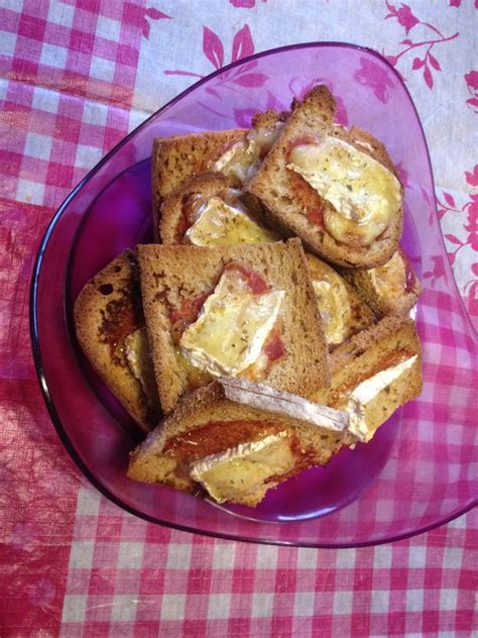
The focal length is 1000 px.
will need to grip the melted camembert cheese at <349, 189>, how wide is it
0.039 m
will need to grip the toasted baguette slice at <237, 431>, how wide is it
0.065 m
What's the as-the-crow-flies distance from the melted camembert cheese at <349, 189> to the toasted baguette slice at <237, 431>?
They're about 0.141 m apart.
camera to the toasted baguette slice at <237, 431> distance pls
The depth is 0.513 m.
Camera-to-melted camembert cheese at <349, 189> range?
The camera is 0.532 m from the melted camembert cheese at <349, 189>.
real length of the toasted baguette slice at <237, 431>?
It comes to about 0.112 m.
